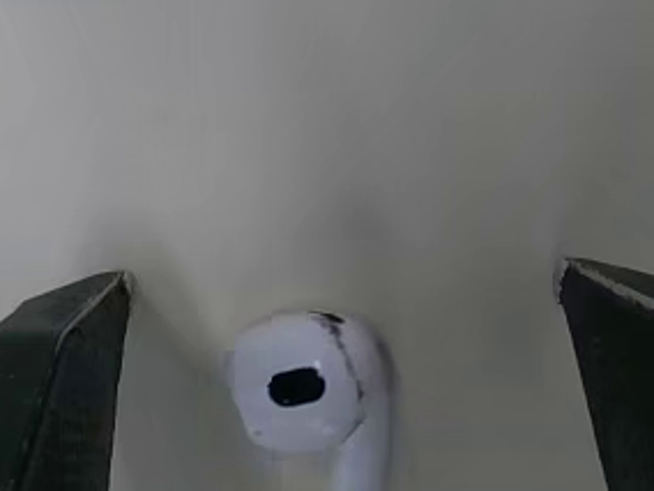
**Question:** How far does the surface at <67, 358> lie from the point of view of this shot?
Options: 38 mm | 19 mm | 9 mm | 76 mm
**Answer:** 76 mm

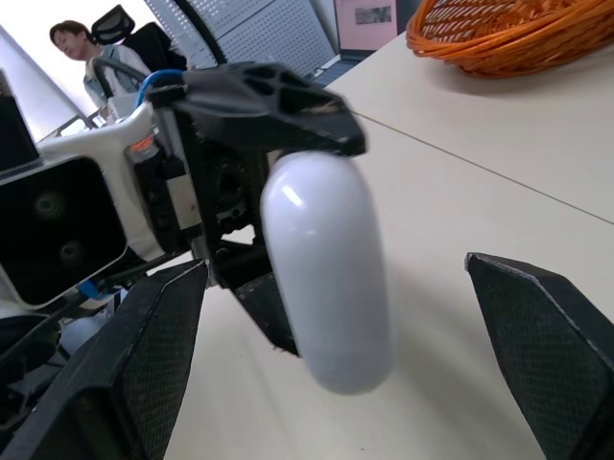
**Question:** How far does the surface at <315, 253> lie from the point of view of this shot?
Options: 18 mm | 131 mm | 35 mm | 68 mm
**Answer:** 68 mm

